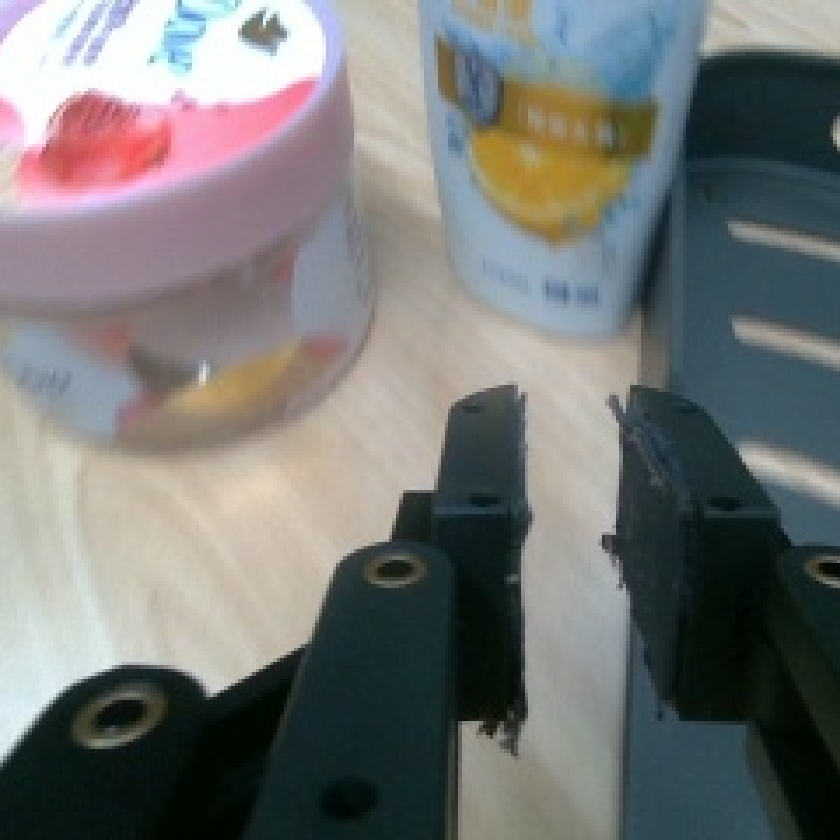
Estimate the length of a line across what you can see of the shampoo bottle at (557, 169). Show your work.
Actual size ≈ 5.5 cm
Edges: (435, 169), (673, 169)
Size in pixels = 673 − 435 = 238 px
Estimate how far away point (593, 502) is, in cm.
17.0
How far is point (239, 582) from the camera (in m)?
0.157
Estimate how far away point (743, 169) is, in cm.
23.6
